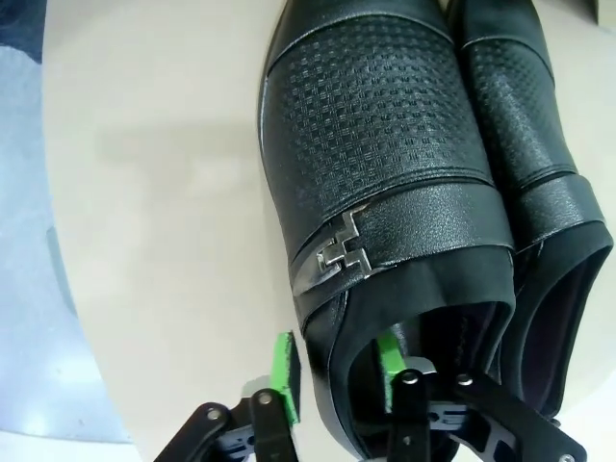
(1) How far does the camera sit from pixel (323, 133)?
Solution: Maybe 12.1 centimeters.
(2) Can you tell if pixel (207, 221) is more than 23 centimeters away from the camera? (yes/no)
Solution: No.
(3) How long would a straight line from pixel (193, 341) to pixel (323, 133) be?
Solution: Estimated: 13.7 centimeters.
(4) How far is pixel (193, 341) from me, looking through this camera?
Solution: Looks like 18.8 centimeters.
